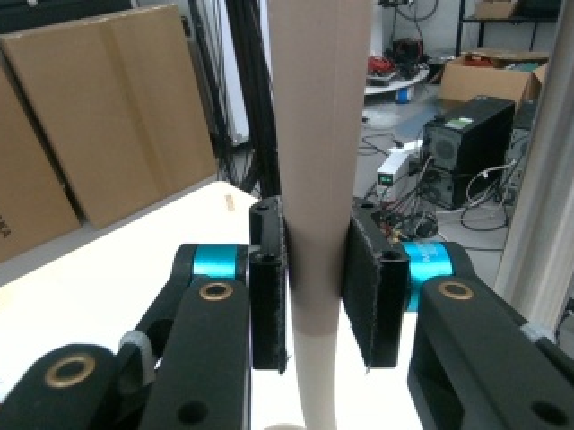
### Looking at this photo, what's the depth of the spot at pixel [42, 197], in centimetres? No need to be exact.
176 centimetres

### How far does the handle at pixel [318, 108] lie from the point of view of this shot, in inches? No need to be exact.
3 inches

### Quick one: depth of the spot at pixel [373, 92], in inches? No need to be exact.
107 inches

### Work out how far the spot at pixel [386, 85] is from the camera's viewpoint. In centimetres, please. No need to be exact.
276 centimetres

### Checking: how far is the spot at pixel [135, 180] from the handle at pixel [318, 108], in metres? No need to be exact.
2.03 metres

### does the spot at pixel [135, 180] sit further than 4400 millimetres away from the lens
no

